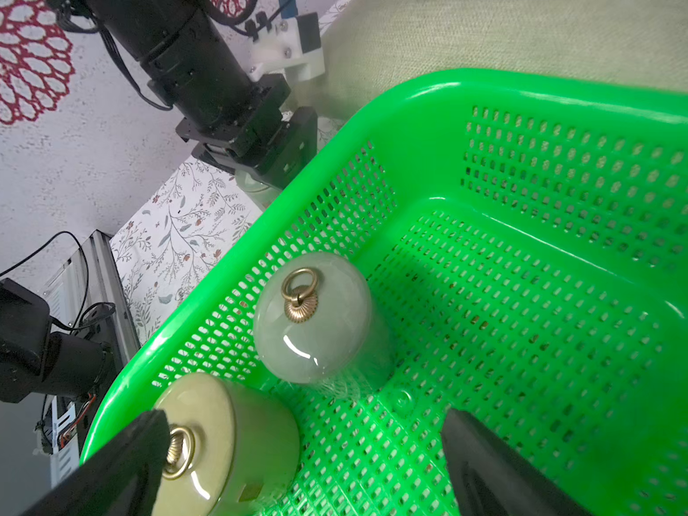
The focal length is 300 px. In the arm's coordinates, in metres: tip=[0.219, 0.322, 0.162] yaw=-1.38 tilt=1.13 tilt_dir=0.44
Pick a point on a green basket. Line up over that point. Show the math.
Green basket: pixel (525, 205)
Going straight down, the gripper lands at: (403, 458)
Offset right in the image ≈ 0.121 m
Offset up in the image ≈ 0.149 m
Image right, in the arm's axes = (cos(yaw), sin(yaw)) = (cos(-1.38), sin(-1.38)) = (0.190, -0.982)
Image up, in the arm's axes = (-sin(yaw), cos(yaw)) = (0.982, 0.190)
Move = offset right · image right + offset up · image up = 0.121 · (0.190, -0.982) + 0.149 · (0.982, 0.190) = (0.169, -0.091) m
Goal = tip + move = (0.219, 0.322) + (0.169, -0.091) = (0.388, 0.231) m
Length of the move = √(0.169² + (-0.091)²) = 0.192 m
Lined up before moving (within 0.02 m)? 0.192 ≥ 0.02, so no
